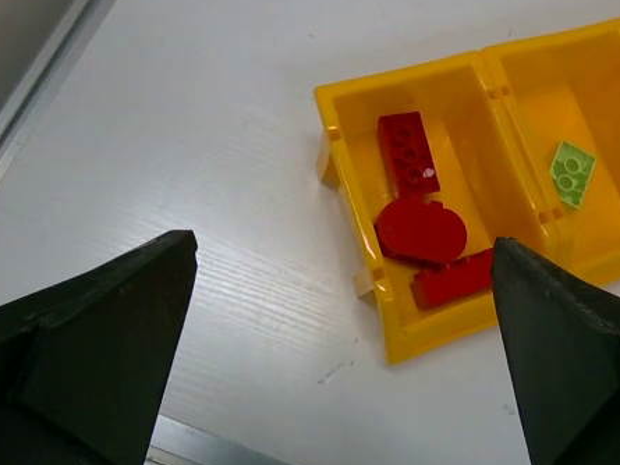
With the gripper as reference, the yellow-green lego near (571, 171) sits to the right.
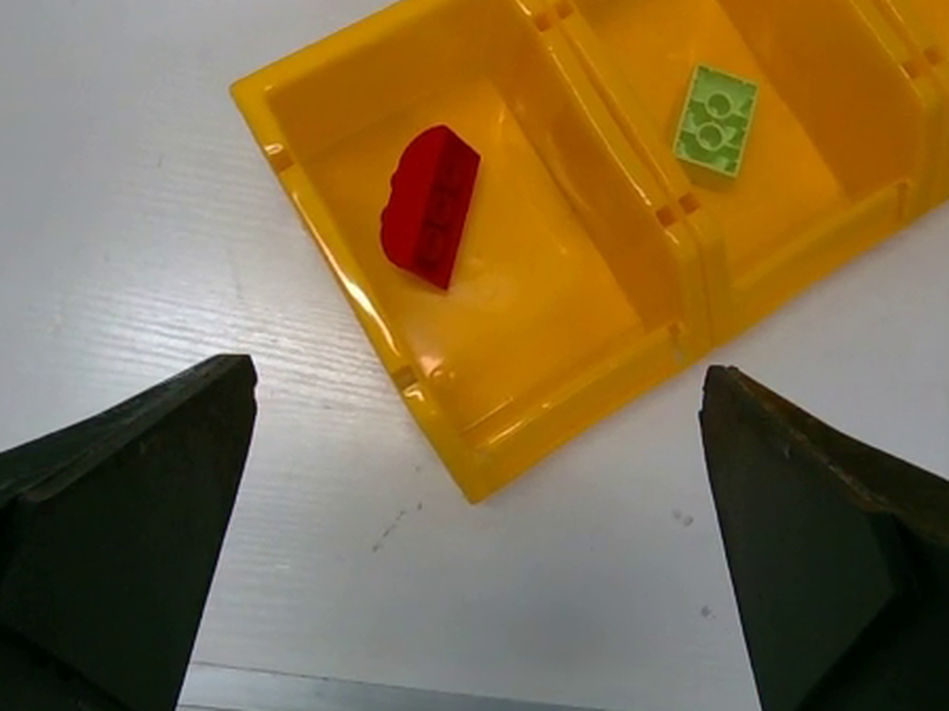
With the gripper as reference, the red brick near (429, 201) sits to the left.
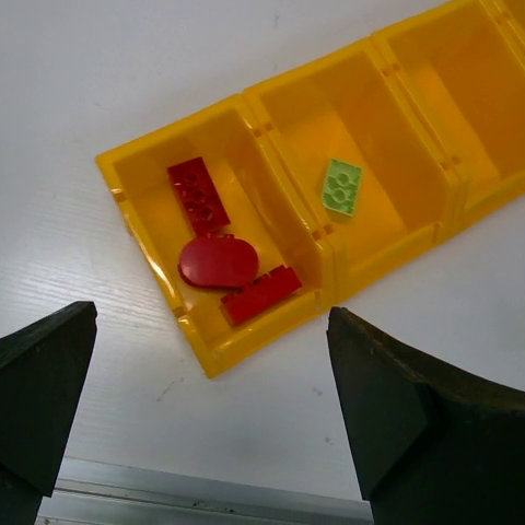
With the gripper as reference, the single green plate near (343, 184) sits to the right.
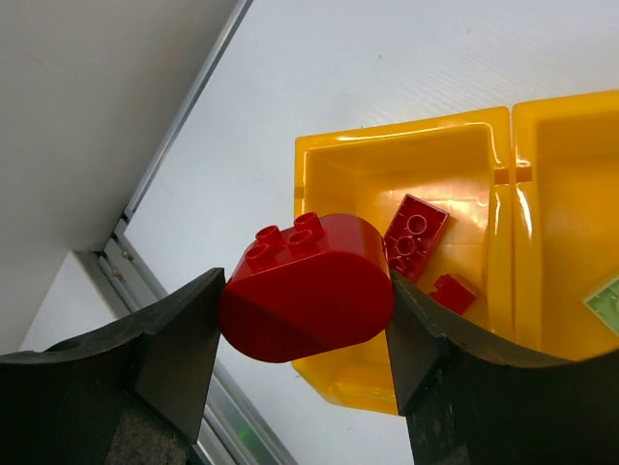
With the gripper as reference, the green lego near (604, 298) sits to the right.
